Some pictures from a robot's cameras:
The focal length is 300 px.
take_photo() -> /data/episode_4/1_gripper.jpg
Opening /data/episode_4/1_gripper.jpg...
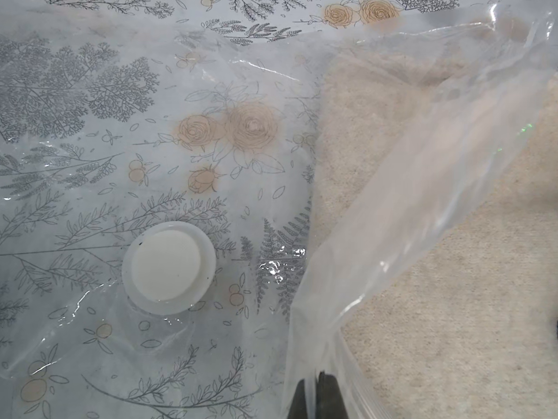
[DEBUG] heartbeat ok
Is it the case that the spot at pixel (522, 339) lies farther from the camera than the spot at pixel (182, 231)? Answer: No.
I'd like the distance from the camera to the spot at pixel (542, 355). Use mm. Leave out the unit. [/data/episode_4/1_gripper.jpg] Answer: 154
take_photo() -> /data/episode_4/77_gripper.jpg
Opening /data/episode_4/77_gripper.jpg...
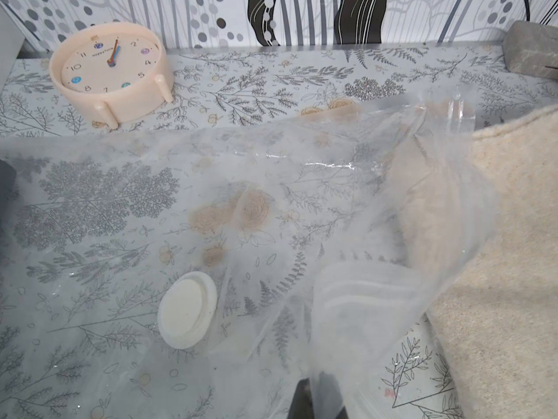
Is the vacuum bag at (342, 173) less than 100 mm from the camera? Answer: No.
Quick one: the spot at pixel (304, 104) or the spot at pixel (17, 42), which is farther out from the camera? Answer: spot at pixel (17, 42)
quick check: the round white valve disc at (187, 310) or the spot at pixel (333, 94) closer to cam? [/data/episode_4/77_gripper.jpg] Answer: round white valve disc at (187, 310)
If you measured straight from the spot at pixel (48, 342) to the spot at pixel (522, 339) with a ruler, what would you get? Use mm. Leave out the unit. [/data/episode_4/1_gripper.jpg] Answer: 280
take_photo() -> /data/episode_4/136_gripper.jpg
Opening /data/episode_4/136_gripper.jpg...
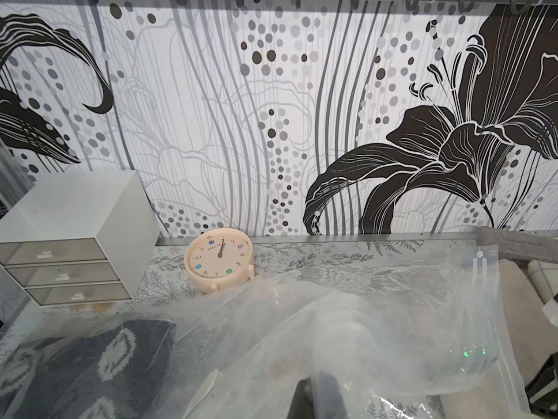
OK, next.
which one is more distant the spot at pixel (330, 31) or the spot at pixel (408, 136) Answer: spot at pixel (408, 136)
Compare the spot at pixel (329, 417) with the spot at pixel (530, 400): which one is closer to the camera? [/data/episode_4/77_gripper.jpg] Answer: spot at pixel (329, 417)
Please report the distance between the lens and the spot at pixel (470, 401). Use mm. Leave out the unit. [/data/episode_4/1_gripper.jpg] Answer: 149
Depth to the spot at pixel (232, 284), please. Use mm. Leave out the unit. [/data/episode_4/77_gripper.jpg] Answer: 282
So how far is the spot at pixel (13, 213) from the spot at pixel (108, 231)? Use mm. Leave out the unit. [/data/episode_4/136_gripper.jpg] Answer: 150
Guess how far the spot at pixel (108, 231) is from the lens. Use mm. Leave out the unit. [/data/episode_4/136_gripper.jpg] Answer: 488
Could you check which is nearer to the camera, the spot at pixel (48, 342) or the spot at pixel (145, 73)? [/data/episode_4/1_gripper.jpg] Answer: spot at pixel (48, 342)
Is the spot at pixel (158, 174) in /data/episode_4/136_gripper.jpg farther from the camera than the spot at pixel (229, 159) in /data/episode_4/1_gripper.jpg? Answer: Yes.
